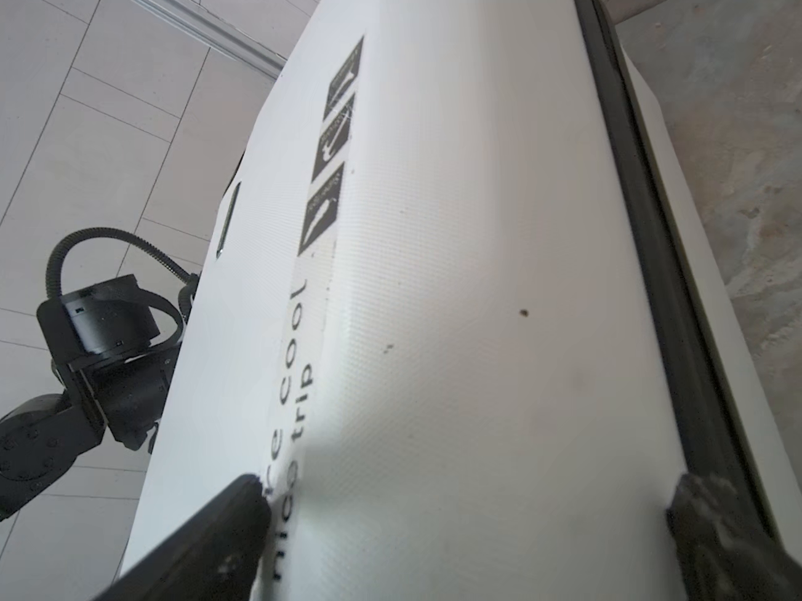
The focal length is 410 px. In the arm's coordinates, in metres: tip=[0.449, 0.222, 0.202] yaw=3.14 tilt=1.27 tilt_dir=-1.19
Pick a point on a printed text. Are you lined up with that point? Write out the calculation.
Printed text: at (288, 350)
Spot straight below the gripper: (451, 500)
Offset right in the image ≈ -0.026 m
Offset up in the image ≈ 0.034 m
Image right, in the arm's axes = (cos(yaw), sin(yaw)) = (cos(3.14), sin(3.14)) = (-1.000, 0.002)
Image up, in the arm's axes = (-sin(yaw), cos(yaw)) = (-0.002, -1.000)
Move = offset right × image right + offset up × image up = -0.026 × (-1.000, 0.002) + 0.034 × (-0.002, -1.000) = (0.026, -0.034) m
New position = tip + move = (0.449, 0.222) + (0.026, -0.034) = (0.475, 0.188) m
Length of the move = √(0.026² + (-0.034)²) = 0.043 m
Lined up (within 0.02 m)? 0.043 ≥ 0.02, so no
